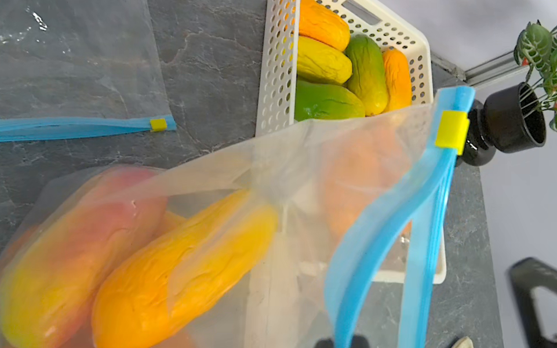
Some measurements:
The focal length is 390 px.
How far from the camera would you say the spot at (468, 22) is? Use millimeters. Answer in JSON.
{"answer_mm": 665}
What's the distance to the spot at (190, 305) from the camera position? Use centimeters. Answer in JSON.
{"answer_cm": 23.1}
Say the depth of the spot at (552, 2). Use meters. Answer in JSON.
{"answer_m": 0.601}
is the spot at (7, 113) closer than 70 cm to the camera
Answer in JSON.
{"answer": true}
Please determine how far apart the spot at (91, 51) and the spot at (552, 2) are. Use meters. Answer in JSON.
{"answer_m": 0.703}
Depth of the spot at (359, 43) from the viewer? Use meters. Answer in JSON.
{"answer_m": 0.528}
